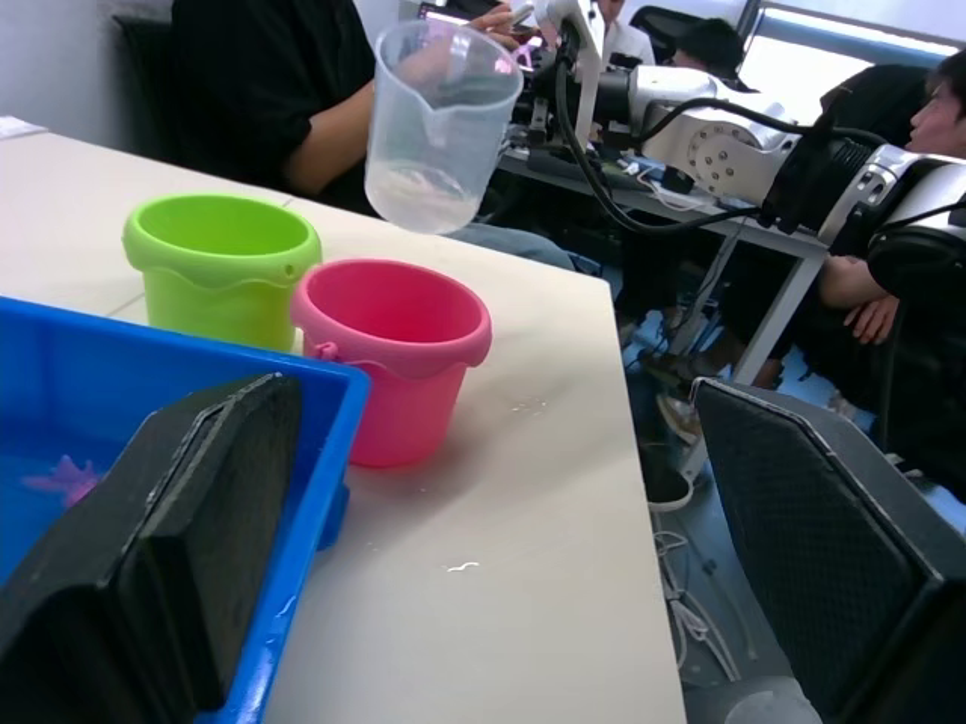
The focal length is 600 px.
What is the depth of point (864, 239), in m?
0.350
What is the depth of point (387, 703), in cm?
22.6
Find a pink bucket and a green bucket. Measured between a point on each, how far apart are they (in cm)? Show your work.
Pink bucket: pixel (397, 320), depth ≈ 38.0 cm
Green bucket: pixel (222, 260), depth ≈ 32.6 cm
Offset in the image plane ≈ 9.4 cm
Depth offset = 38.0 - 32.6 = 5.4 cm
Straight-line distance = √(offset in the image plane² + depth offset²) = √(9.4² + 5.4²) = 10.8 cm
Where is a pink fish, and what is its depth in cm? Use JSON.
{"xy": [68, 481], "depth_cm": 27.0}
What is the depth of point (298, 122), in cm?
92.0
